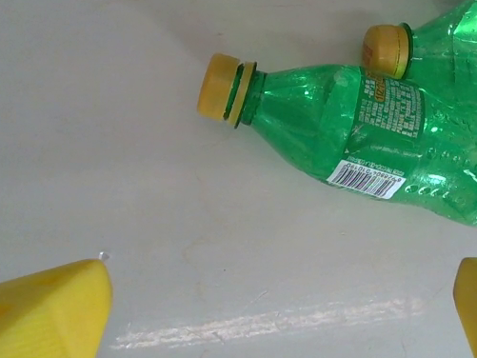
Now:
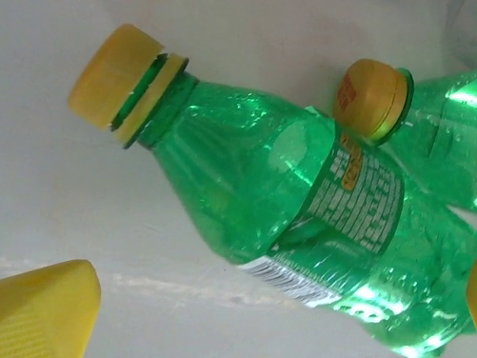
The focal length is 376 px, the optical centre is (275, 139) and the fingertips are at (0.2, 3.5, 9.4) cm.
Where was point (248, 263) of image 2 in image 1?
[334, 171]
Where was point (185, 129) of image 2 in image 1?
[266, 104]
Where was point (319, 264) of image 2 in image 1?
[379, 155]
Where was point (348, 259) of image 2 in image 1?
[399, 146]
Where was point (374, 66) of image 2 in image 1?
[379, 28]
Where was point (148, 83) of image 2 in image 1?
[237, 84]
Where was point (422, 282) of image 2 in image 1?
[465, 158]
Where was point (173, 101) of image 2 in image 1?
[255, 89]
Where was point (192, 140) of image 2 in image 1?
[273, 109]
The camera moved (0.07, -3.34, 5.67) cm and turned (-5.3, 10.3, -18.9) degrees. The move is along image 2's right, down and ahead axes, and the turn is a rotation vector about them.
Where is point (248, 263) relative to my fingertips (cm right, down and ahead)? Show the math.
Same point in image 1: (334, 171)
Lens distortion: small
Corrected for the turn = (334, 171) rotated by (5.3, -10.3, 18.9) degrees = (259, 143)
Disparity in y = 143 − 263 = -120 px
Pixels from centre = 143 − 139 = 4 px
Depth = (focal length × move down − pixels from centre × move ahead) ÷ disparity = (376 × (-3.34) − 4 × 5.67) ÷ (-120) = (-1255.84 − 22.68) ÷ (-120) = -1278.52 ÷ (-120) = 10.7 cm
Right of the camera = (x − centre x) × depth ÷ focal length = (248 − 275) × 10.7 ÷ 376 = -0.8 cm
Down from the camera = (y − centre y) × depth ÷ focal length = (263 − 139) × 10.7 ÷ 376 = 3.5 cm
From the fingertips = (right, down, depth) − fingertips = (-0.8, 3.5, 10.7) − (0.2, 3.5, 9.4) = (-1.0, 0.0, 1.3) cm
Between the fingers? maybe
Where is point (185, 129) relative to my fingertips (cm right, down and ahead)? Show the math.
Same point in image 1: (266, 104)
Lens distortion: small
Corrected for the turn = (266, 104) rotated by (5.3, -10.3, 18.9) degrees = (216, 56)
Disparity in y = 56 − 129 = -73 px
Pixels from centre = 56 − 139 = -83 px
Depth = (focal length × move down − pixels from centre × move ahead) ÷ disparity = (376 × (-3.34) − (-83) × 5.67) ÷ (-73) = (-1255.84 − (-470.61)) ÷ (-73) = -785.23 ÷ (-73) = 10.8 cm
Right of the camera = (x − centre x) × depth ÷ focal length = (185 − 275) × 10.8 ÷ 376 = -2.6 cm
Down from the camera = (y − centre y) × depth ÷ focal length = (129 − 139) × 10.8 ÷ 376 = -0.3 cm
From the fingertips = (right, down, depth) − fingertips = (-2.6, -0.3, 10.8) − (0.2, 3.5, 9.4) = (-2.8, -3.8, 1.4) cm
Between the fingers? no
